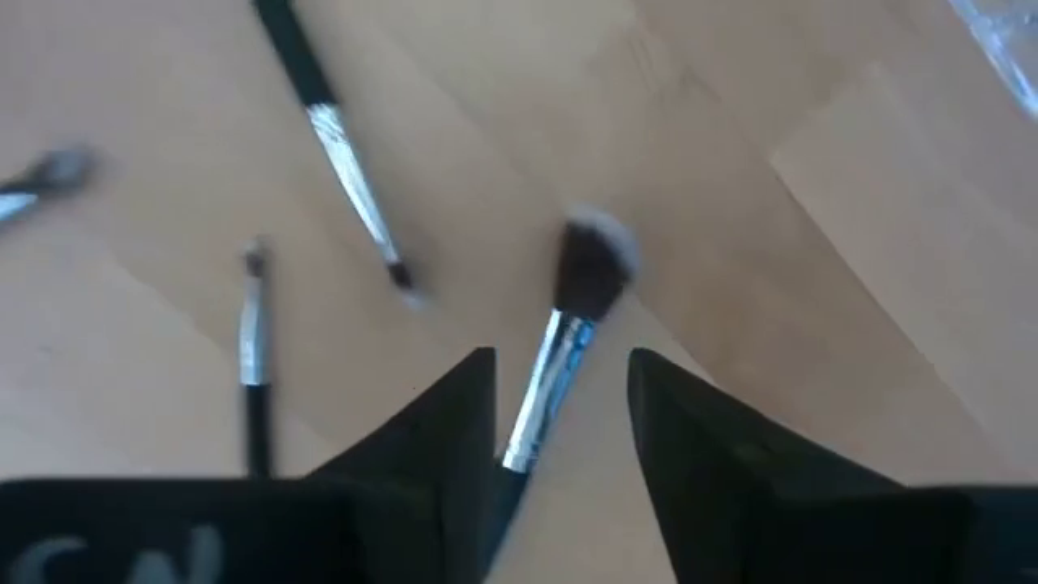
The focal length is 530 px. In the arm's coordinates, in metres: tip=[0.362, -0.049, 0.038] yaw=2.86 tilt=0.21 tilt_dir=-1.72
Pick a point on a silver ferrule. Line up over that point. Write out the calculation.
Silver ferrule: at (571, 331)
Spot straight below the gripper: (560, 343)
Error right in the picture ≈ 0.003 m
Error up in the picture ≈ 0.004 m
Picture right, in the arm's axes = (cos(yaw), sin(yaw)) = (cos(2.86), sin(2.86)) = (-0.961, 0.278)
Picture up, in the arm's axes = (-sin(yaw), cos(yaw)) = (-0.278, -0.961)
Move = error right × picture right + error up × picture up = 0.003 × (-0.961, 0.278) + 0.004 × (-0.278, -0.961) = (-0.004, -0.003) m
New position = tip + move = (0.362, -0.049) + (-0.004, -0.003) = (0.358, -0.052) m
Length of the move = √((-0.004)² + (-0.003)²) = 0.005 m
Already lined up (within 0.02 m)? 0.005 < 0.02, so yes
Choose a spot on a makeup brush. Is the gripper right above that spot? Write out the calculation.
Makeup brush: at (55, 177)
Spot straight below the gripper: (560, 343)
Error right in the picture ≈ -0.127 m
Error up in the picture ≈ 0.042 m
Picture right, in the arm's axes = (cos(yaw), sin(yaw)) = (cos(2.86), sin(2.86)) = (-0.961, 0.278)
Picture up, in the arm's axes = (-sin(yaw), cos(yaw)) = (-0.278, -0.961)
Move = error right × picture right + error up × picture up = -0.127 × (-0.961, 0.278) + 0.042 × (-0.278, -0.961) = (0.110, -0.076) m
New position = tip + move = (0.362, -0.049) + (0.110, -0.076) = (0.472, -0.125) m
Length of the move = √(0.110² + (-0.076)²) = 0.134 m
Lined up (within 0.02 m)? 0.134 ≥ 0.02, so no
